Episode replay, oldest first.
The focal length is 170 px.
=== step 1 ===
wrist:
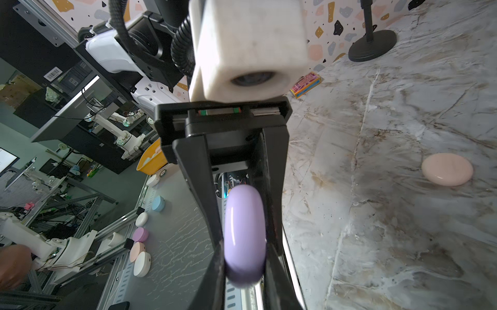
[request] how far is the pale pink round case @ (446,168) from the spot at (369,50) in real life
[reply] around 39.1 cm
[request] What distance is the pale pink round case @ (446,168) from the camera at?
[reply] around 24.9 cm
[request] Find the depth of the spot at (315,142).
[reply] around 42.5 cm
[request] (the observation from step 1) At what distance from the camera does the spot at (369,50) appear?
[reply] around 49.4 cm
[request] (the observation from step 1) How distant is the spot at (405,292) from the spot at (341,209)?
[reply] around 11.9 cm
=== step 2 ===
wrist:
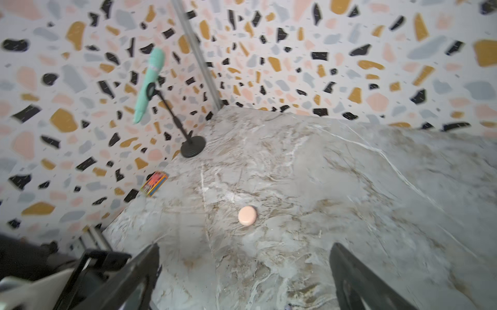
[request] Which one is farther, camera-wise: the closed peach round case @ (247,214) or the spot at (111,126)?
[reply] the spot at (111,126)
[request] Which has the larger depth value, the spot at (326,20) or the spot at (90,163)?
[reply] the spot at (90,163)
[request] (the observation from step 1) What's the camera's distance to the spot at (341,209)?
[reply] around 31.0 cm
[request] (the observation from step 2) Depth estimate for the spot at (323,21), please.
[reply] around 48.7 cm
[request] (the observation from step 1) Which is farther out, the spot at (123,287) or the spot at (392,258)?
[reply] the spot at (123,287)
